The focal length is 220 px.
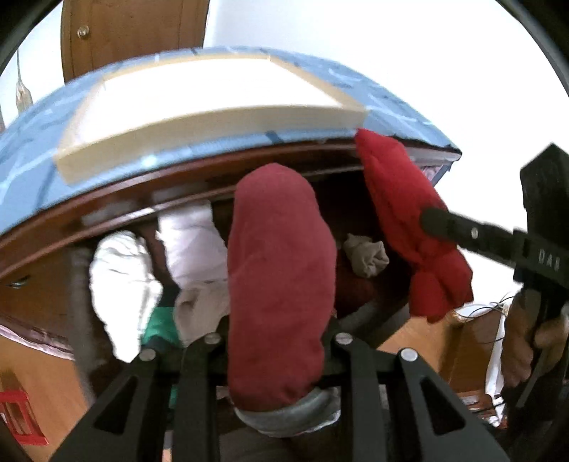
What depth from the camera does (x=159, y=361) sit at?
0.215 feet

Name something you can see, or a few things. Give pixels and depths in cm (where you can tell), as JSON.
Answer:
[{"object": "dark red underwear", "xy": [281, 270], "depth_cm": 8.6}, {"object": "cream slab", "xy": [213, 107]}, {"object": "blue cover", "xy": [28, 160]}]

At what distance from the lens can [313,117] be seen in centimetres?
20.1

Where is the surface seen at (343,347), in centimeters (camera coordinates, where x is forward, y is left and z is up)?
(7.3, -2.4, -3.9)

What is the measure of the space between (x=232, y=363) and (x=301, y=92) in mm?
348

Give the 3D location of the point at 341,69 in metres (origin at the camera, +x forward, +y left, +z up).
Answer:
(0.546, -0.209, 0.593)

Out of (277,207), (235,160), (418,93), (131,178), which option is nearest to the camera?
(277,207)

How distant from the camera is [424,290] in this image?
153mm

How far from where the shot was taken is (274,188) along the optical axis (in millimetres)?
116

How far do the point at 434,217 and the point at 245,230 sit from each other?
0.14 meters

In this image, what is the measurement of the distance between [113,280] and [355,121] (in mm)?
335

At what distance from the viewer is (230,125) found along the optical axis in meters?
0.17

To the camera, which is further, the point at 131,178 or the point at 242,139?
the point at 242,139

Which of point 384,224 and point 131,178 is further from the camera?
point 384,224

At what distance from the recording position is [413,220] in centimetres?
15.2

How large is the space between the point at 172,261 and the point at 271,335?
0.20m

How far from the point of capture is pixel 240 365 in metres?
0.06

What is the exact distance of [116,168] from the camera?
0.425 feet
